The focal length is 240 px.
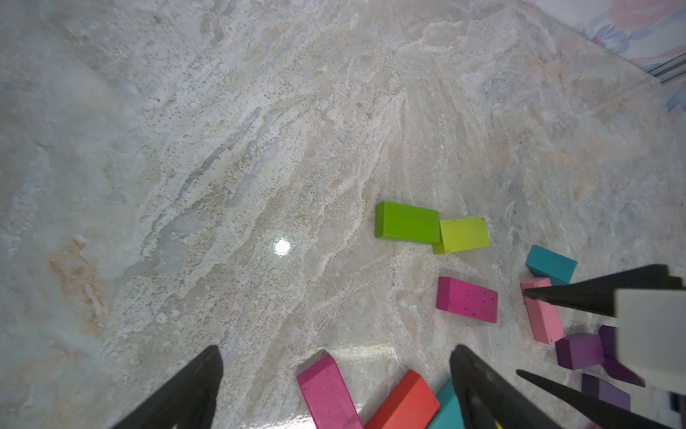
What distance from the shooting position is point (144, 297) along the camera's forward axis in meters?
0.153

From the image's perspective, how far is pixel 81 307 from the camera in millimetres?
142

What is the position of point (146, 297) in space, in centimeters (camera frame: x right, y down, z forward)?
(-12.2, 4.7, 15.4)

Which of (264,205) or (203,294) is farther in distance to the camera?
(264,205)

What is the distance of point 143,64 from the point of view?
17.6 cm

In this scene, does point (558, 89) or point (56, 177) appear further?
point (558, 89)

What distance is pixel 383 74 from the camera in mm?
252

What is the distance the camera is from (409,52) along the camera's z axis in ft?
0.888

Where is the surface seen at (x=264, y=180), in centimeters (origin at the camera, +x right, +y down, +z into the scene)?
(-5.8, -2.8, 19.1)

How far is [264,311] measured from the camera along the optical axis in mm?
176

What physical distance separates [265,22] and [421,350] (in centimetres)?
30.7

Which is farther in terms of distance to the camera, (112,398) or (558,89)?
(558,89)

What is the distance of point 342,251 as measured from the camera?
0.668 ft

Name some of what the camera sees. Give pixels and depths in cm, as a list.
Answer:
- pink block (541,311): 25.3 cm

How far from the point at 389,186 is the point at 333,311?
11.9 centimetres

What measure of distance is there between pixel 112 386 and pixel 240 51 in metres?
0.238

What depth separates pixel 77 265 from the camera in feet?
0.476

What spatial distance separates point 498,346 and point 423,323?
0.313ft
